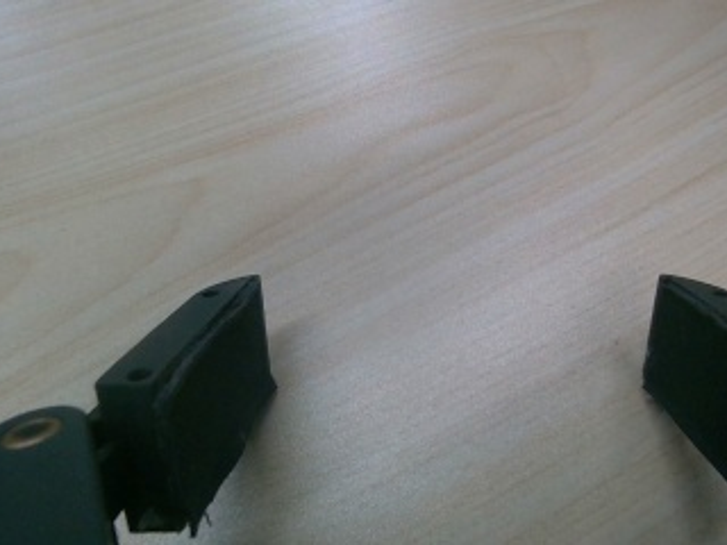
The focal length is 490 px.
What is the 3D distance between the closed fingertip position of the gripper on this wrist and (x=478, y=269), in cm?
1.3

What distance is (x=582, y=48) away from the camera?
153 millimetres

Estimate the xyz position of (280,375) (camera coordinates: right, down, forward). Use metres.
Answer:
(-0.018, 0.023, 0.110)

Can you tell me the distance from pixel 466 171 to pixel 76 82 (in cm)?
12.4

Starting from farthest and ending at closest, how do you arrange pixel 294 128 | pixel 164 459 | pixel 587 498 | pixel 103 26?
pixel 103 26, pixel 294 128, pixel 587 498, pixel 164 459

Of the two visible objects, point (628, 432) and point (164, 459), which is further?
point (628, 432)

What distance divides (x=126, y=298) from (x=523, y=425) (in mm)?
96

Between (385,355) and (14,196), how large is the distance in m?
0.109

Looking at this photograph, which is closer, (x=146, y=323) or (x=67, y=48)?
(x=146, y=323)

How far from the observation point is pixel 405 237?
0.406 ft

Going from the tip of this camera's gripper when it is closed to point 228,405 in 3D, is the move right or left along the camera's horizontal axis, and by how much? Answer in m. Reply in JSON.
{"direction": "left", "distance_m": 0.041}

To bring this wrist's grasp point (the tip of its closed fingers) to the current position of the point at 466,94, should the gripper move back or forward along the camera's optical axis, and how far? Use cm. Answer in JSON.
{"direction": "forward", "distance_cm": 3.4}

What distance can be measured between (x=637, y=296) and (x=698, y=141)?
0.056 metres

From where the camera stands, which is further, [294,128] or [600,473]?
[294,128]

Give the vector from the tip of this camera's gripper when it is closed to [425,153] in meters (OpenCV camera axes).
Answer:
(-0.003, -0.041, 0.024)

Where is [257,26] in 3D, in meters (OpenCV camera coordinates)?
(-0.035, -0.082, 0.168)

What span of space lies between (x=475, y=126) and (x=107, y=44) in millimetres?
123

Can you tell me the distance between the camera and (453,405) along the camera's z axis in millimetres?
103

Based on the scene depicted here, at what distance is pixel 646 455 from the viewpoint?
9.4 cm

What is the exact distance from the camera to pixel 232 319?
0.079 metres

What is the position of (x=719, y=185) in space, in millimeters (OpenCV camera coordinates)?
(96, -24, 124)

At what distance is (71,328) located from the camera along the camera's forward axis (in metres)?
0.120

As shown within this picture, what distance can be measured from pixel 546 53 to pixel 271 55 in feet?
0.289

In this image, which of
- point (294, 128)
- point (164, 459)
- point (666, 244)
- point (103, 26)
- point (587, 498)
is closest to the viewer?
point (164, 459)

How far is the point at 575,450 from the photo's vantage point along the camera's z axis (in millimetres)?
96

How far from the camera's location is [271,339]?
0.115m

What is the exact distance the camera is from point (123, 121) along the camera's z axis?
0.495 feet
